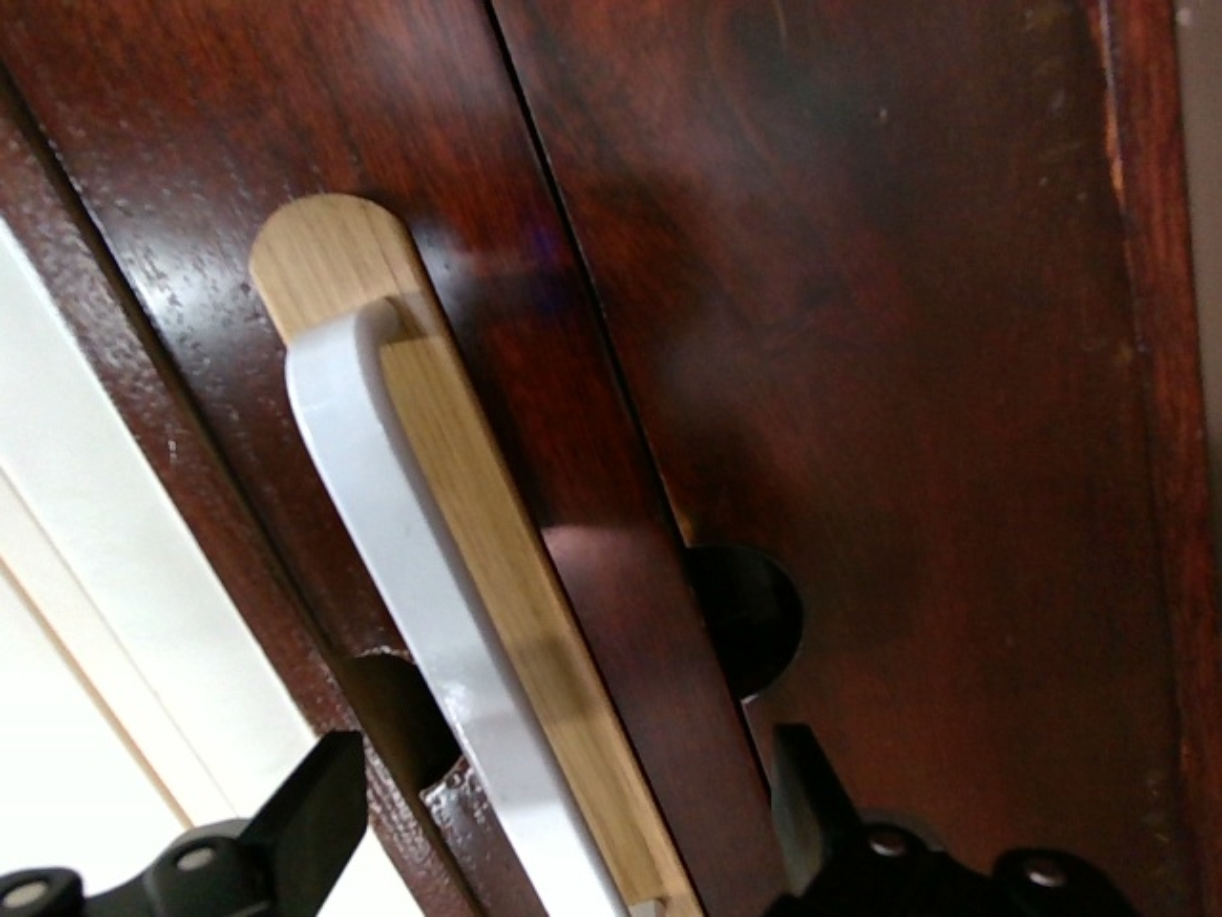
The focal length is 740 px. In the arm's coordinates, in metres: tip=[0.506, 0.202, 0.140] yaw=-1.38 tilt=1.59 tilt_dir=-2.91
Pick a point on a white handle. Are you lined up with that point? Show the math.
White handle: pixel (411, 631)
Going straight down, the gripper lands at: (561, 706)
Offset right in the image ≈ -0.038 m
Offset up in the image ≈ 0.031 m
Image right, in the arm's axes = (cos(yaw), sin(yaw)) = (cos(-1.38), sin(-1.38)) = (0.190, -0.982)
Image up, in the arm's axes = (-sin(yaw), cos(yaw)) = (0.982, 0.190)
Move = offset right × image right + offset up × image up = -0.038 × (0.190, -0.982) + 0.031 × (0.982, 0.190) = (0.023, 0.043) m
Goal = tip + move = (0.506, 0.202) + (0.023, 0.043) = (0.529, 0.245) m
Distance to move = √(0.023² + 0.043²) = 0.049 m
Lined up (within 0.02 m)? 0.049 ≥ 0.02, so no
